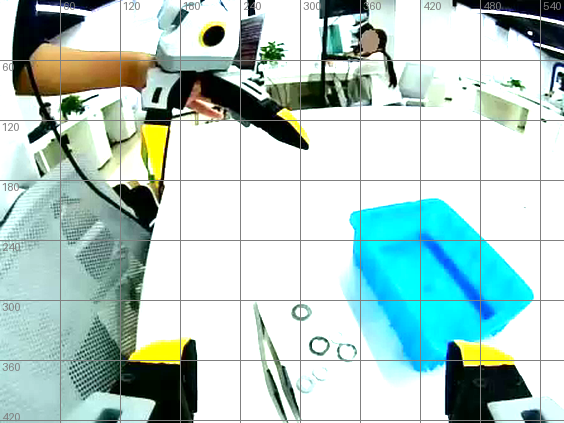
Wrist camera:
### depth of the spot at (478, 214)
That's 33.1 centimetres.

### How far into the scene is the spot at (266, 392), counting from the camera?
Around 17.2 centimetres.

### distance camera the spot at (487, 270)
The camera is 20.3 centimetres from the spot at (487, 270).

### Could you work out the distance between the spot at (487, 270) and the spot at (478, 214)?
Around 17.2 centimetres.

